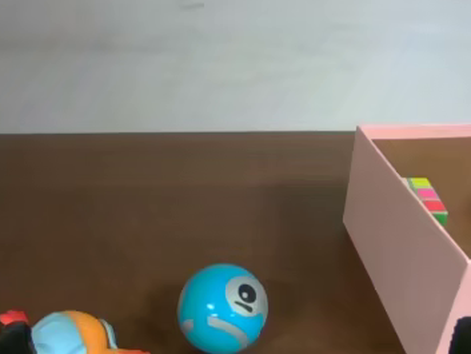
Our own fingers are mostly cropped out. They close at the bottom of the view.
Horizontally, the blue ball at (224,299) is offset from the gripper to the left.
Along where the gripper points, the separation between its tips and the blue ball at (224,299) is 13.4 centimeters.
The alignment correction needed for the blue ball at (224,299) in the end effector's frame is 1.3 centimeters left and 10.2 centimeters down.
